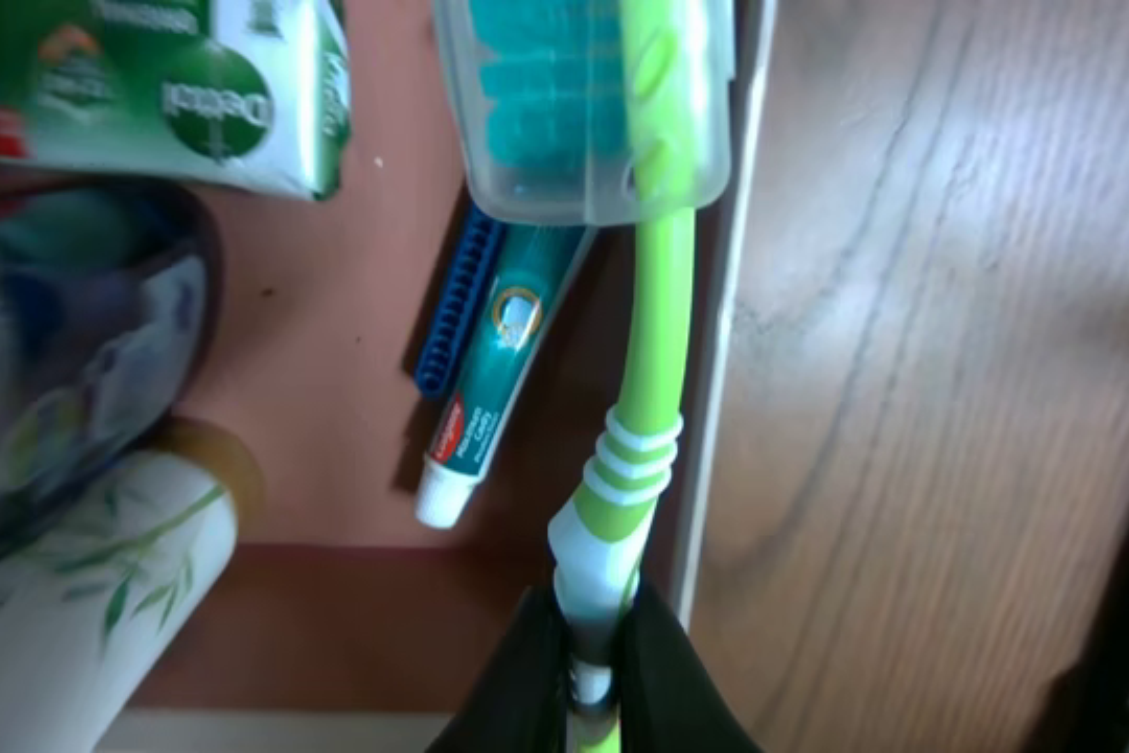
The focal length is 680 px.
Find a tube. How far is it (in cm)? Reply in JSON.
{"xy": [542, 254], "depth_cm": 20.0}
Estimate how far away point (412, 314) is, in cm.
22.5
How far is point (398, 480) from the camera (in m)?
0.24
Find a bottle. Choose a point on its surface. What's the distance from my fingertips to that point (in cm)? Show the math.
Where the fingertips would meet: at (572, 618), depth: about 9.5 cm
Bottle: at (36, 645), depth: about 13.5 cm
Ahead = object depth - fingertip depth = 13.5 - 9.5 = 4.0 cm
Right of the fingertips: about -10.8 cm
Down from the fingertips: about 2.0 cm
Straight-line distance = sqrt(ahead^2 + right^2 + down^2) = sqrt(4.0^2 + (-10.8)^2 + 2.0^2) = 11.7 cm
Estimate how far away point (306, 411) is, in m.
0.23
